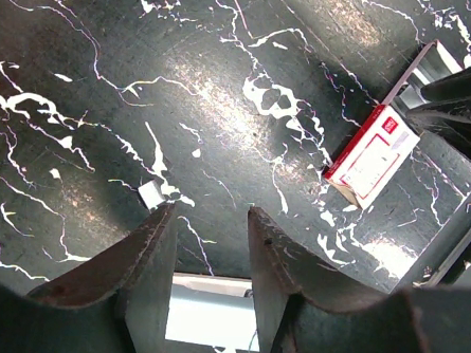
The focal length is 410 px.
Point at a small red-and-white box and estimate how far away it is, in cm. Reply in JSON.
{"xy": [374, 155], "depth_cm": 29.3}
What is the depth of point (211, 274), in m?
0.292
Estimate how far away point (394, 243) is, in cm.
32.3
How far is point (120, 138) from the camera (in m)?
0.263
